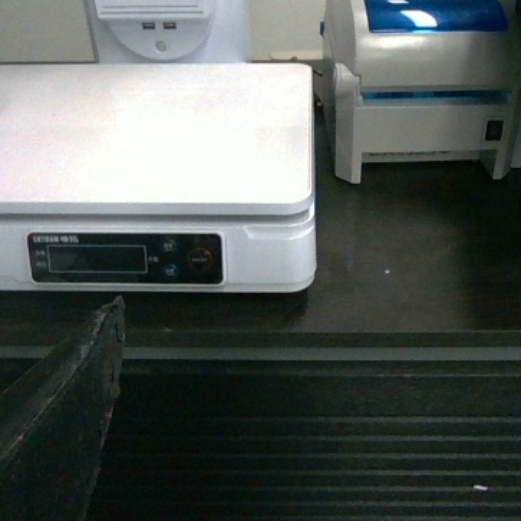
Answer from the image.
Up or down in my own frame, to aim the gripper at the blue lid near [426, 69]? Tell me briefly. Go down.
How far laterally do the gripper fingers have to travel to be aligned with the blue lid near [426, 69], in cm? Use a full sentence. Seen from the wrist camera, the blue lid near [426, 69] is offset from the fingertips by 9.3 cm to the right.
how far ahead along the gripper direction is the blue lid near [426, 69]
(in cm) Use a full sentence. The forward distance from the fingertips along the approach axis to the blue lid near [426, 69] is 41.9 cm.
